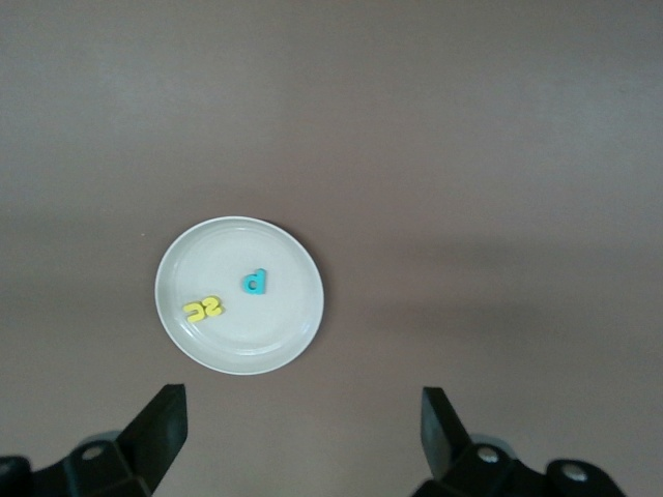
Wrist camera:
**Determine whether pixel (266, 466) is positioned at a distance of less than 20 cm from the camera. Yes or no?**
no

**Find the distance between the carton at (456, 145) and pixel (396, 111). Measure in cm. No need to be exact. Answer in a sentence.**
I can't see the carton here.

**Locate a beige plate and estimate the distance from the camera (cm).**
(299, 312), 50 cm

